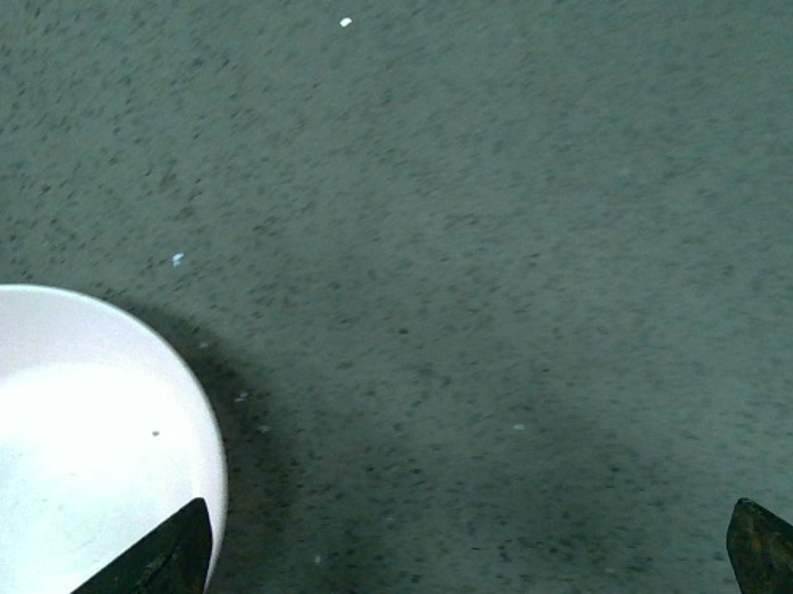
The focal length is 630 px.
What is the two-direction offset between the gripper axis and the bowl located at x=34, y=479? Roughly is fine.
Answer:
Move the gripper 13cm to the left and 6cm down.
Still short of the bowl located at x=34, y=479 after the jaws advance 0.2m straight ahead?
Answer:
No
